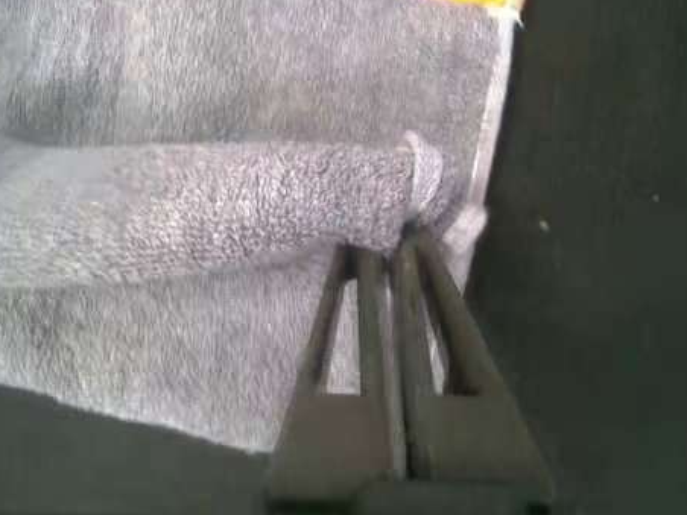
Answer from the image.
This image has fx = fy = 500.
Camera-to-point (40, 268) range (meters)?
0.160
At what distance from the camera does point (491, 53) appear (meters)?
0.168
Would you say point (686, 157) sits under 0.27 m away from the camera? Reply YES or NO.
YES
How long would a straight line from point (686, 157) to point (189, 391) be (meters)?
0.191
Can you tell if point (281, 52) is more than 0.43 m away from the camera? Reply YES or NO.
NO
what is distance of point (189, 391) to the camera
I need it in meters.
0.173
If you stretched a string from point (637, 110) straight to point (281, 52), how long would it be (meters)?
0.126
